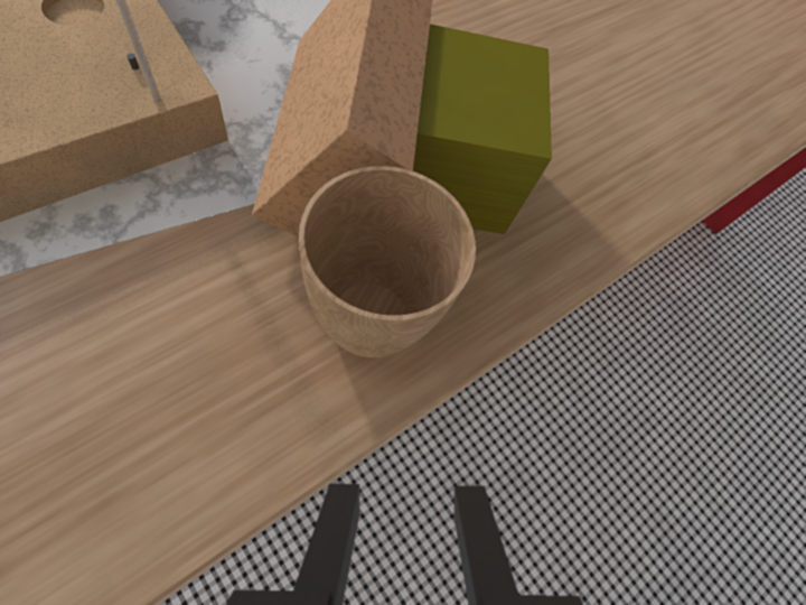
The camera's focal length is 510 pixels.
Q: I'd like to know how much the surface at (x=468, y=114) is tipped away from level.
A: Approx. 0 degrees
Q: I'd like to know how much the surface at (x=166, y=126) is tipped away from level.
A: Approx. 90 degrees
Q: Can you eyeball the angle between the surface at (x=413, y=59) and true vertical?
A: Approx. 59 degrees
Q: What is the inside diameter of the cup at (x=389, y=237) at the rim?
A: Approx. 7.3 centimeters
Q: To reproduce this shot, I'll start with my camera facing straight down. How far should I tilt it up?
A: Approx. 26 degrees
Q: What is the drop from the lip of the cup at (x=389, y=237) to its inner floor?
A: Approx. 9.1 centimeters
